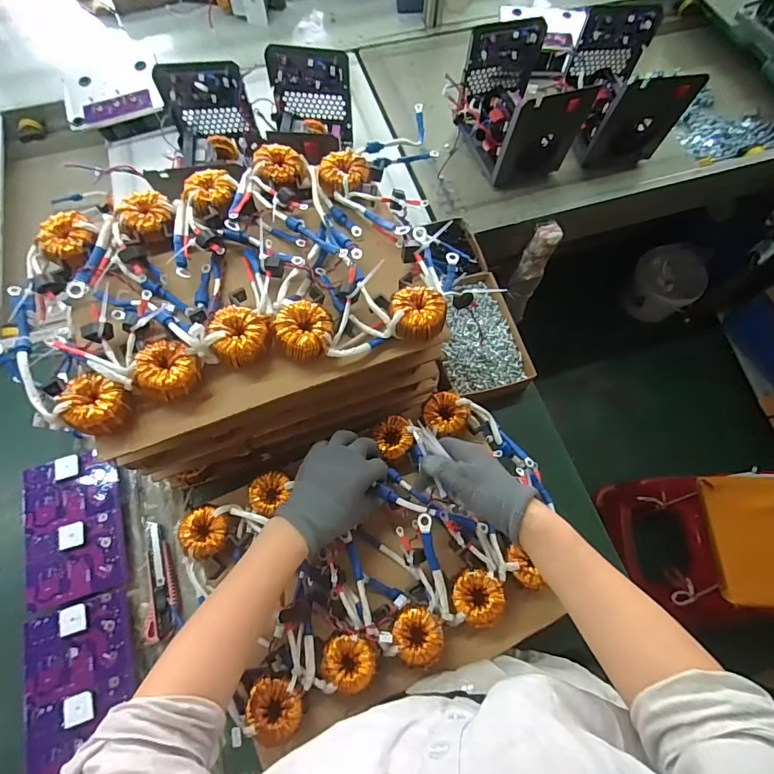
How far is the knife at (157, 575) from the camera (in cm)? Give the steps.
Edge pixels: (161, 524), (158, 644)
True size parallel to the image plane ≈ 16.4 cm
Size in pixels = √((161 - 158)² + (644 - 524)²) = 120 px
Focal length ≈ 440 px
Depth = focal length × true size / size in pixels = 440 × 16.4 / 120 = 60.1 cm
